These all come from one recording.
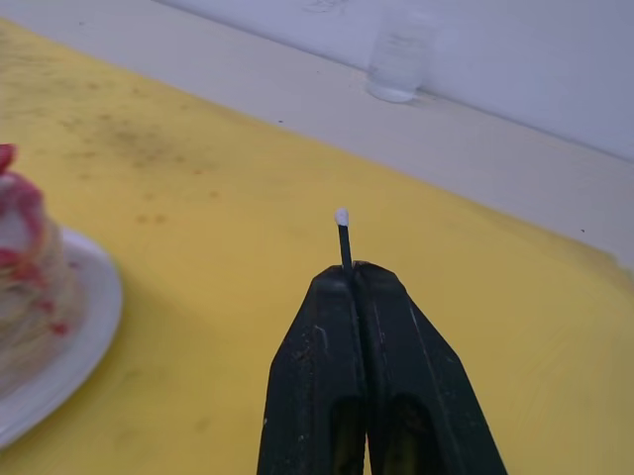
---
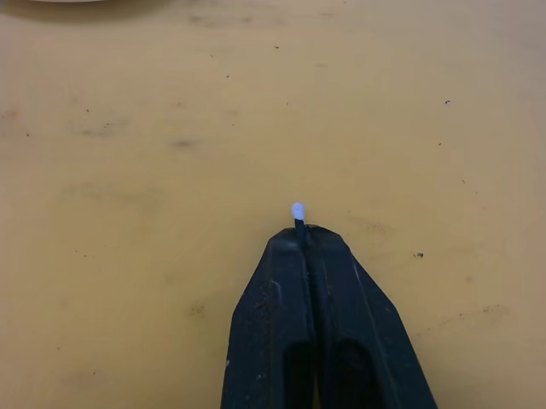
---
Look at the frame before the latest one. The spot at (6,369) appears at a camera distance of 140 mm.
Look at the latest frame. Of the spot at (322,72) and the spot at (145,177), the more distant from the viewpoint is the spot at (322,72).
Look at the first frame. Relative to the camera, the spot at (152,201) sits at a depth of 258 mm.
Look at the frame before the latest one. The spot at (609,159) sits 508 mm from the camera.
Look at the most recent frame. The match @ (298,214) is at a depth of 102 mm.
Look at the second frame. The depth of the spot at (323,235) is 88 mm.
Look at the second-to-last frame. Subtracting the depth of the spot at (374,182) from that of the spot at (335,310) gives -253 mm.
